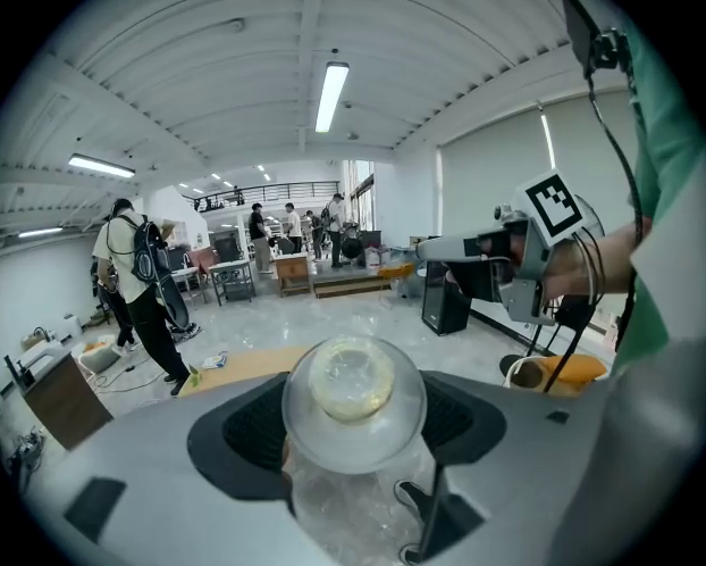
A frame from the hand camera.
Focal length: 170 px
From where this photo was taken, how far away is the spot at pixel <478, 326> in cm? Format: JSON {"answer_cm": 195}
Checking: how far is the spot at pixel <243, 327> from the spot at pixel <381, 132> in cm? Format: JSON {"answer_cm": 415}
Depth reading at the spot at pixel <381, 132> in cm? Format: JSON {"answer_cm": 264}
I need the actual distance from the spot at pixel <270, 154> to the spot at pixel <375, 142>, not the on-screen one. (Unit: cm) Format: JSON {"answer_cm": 219}
Depth to the spot at pixel <270, 154>, please. (Unit: cm) Format: JSON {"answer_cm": 277}
For the log: distance between the spot at pixel <353, 297> and the spot at pixel <418, 301> in cm? Format: JSON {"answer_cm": 118}
